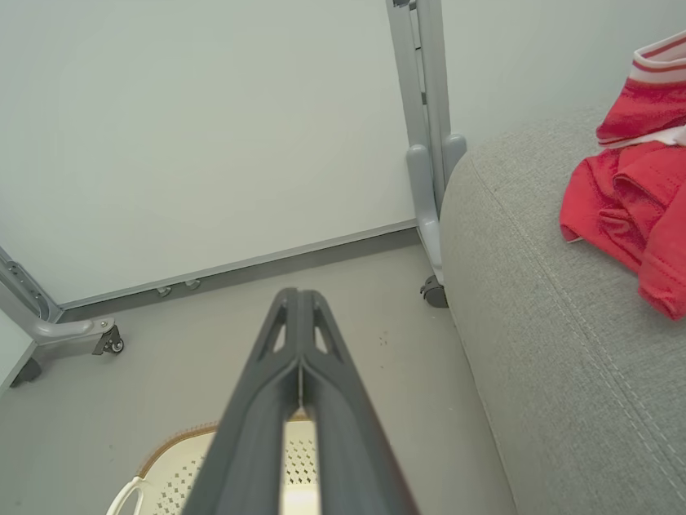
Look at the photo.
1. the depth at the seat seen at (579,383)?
27.0 centimeters
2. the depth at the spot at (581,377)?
27.1 centimeters
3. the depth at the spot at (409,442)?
57.8 centimeters
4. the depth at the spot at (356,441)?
6.3 centimeters
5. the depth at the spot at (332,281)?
89.3 centimeters
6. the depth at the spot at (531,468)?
32.0 centimeters
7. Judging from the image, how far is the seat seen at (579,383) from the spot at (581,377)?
0.4 centimeters
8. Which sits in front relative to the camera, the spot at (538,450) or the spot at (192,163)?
The spot at (538,450)
